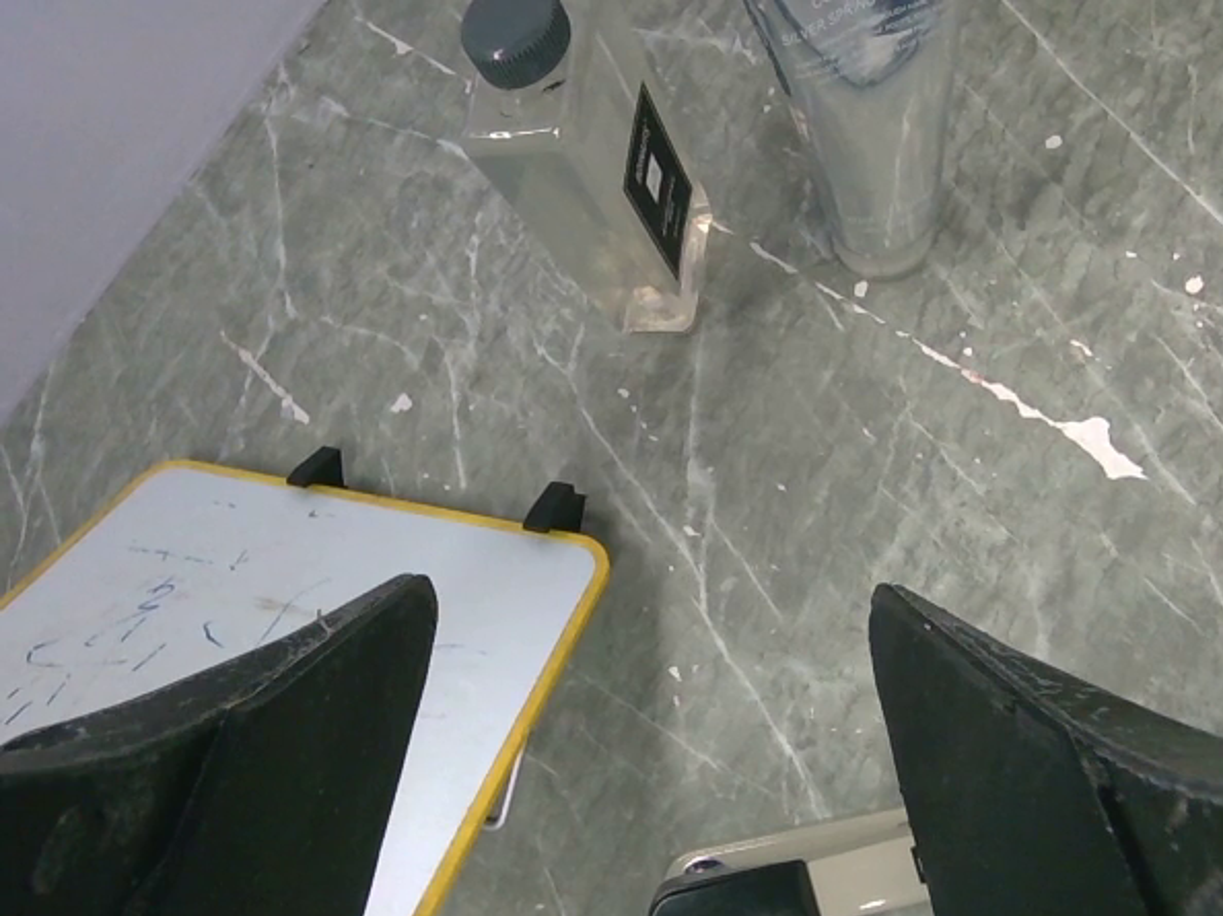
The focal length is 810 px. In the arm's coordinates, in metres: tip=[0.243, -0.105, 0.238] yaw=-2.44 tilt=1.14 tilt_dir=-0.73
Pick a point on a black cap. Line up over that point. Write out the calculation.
Black cap: pixel (515, 40)
Spot straight below the gripper: (819, 664)
Gap right in the image: about -0.066 m
Gap up in the image: about 0.190 m
Image right, in the arm's axes = (cos(yaw), sin(yaw)) = (cos(-2.44), sin(-2.44)) = (-0.764, -0.645)
Image up, in the arm's axes = (-sin(yaw), cos(yaw)) = (0.645, -0.764)
Move = gap right * image right + gap up * image up = -0.066 * (-0.764, -0.645) + 0.190 * (0.645, -0.764) = (0.173, -0.103) m
New position = tip + move = (0.243, -0.105) + (0.173, -0.103) = (0.416, -0.208) m
Length of the move = sqrt(0.173^2 + (-0.103)^2) = 0.201 m
Lined up before moving (within 0.02 m)? 0.201 >= 0.02, so no
